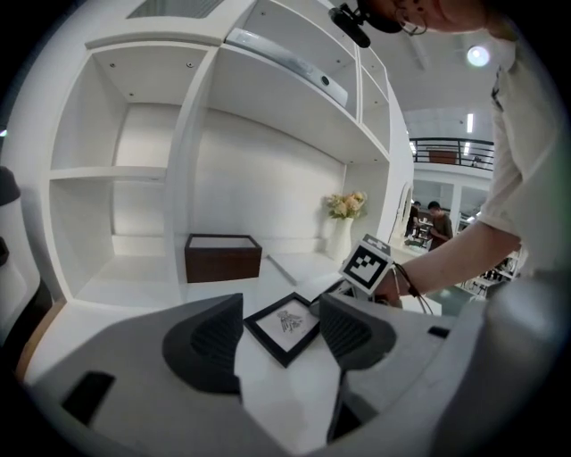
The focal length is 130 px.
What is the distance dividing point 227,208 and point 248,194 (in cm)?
9.0

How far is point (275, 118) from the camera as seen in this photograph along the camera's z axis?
1.201ft

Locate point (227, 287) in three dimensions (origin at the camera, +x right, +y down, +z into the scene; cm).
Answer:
(-14.8, 15.3, 31.3)

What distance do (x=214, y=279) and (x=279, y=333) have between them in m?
0.216

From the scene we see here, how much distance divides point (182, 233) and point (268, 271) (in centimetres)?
28.3

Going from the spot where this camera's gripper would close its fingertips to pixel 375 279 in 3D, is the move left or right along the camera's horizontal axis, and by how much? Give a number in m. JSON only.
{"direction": "right", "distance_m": 0.128}

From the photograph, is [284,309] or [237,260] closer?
[284,309]

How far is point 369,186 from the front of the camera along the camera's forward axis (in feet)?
1.851

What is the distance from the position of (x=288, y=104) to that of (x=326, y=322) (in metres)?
0.454

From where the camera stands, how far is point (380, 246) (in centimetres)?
19.8

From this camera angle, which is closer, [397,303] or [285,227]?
[397,303]

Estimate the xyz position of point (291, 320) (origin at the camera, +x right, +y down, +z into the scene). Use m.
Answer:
(0.013, 0.192, 0.247)

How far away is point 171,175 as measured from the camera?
0.151 metres

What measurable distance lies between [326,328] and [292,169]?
54.1 cm

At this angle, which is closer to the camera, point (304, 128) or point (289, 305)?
point (289, 305)

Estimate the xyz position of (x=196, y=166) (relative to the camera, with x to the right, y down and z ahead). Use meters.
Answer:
(-0.272, -0.191, 0.351)

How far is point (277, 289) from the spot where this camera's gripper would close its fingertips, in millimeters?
265

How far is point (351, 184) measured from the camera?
64.5 centimetres

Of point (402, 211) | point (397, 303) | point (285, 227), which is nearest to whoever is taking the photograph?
point (397, 303)

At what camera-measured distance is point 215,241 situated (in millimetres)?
387

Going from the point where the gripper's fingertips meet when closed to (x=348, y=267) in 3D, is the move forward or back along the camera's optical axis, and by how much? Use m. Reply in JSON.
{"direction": "forward", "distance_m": 0.090}

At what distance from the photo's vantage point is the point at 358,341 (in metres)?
0.051

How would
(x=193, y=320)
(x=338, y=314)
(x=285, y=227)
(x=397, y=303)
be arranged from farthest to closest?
(x=285, y=227)
(x=397, y=303)
(x=338, y=314)
(x=193, y=320)

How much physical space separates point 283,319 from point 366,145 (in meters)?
0.613

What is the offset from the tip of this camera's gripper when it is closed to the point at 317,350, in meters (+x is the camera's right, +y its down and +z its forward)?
(0.048, 0.159, 0.073)

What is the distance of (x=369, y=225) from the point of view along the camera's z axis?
1.856ft

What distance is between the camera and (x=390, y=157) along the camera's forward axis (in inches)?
18.37
